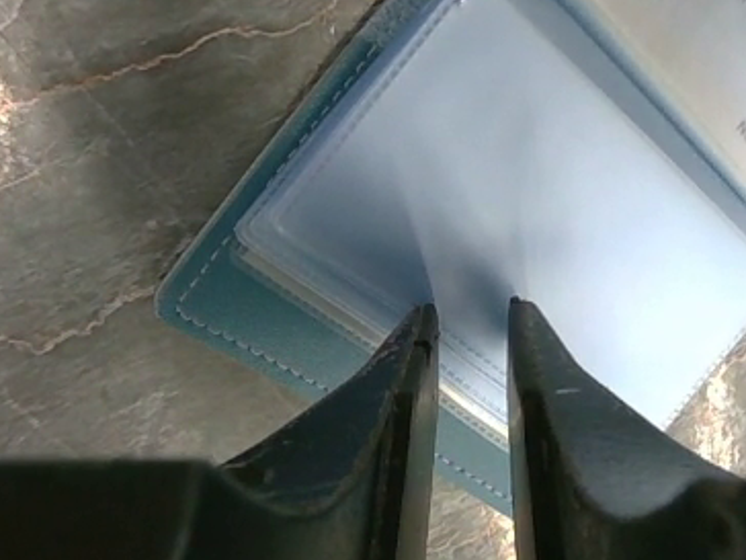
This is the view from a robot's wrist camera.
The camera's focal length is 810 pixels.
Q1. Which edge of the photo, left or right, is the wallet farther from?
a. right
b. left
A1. b. left

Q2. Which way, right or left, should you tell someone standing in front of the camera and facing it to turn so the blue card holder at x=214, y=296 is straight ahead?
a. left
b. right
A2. b. right

